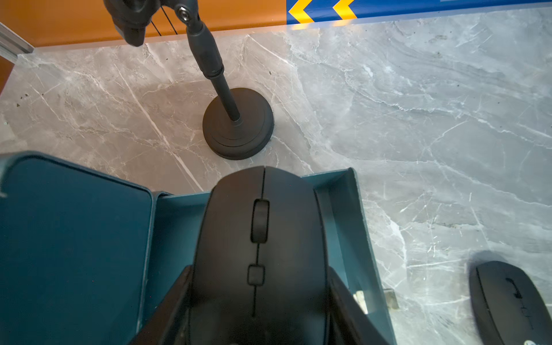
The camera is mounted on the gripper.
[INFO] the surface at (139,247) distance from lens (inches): 4.7
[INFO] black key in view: 0
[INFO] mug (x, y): No mug in this image
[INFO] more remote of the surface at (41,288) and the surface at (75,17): surface at (75,17)
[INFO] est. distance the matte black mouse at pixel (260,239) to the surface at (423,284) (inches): 10.3
